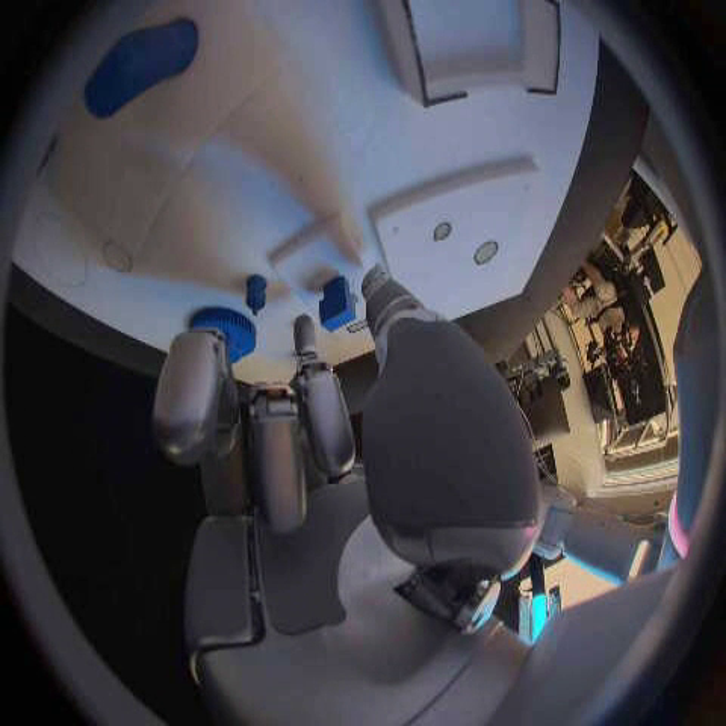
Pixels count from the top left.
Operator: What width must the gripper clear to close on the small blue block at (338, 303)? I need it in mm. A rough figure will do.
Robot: 24 millimeters
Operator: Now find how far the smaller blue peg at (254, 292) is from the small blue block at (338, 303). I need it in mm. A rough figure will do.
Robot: 57 millimeters
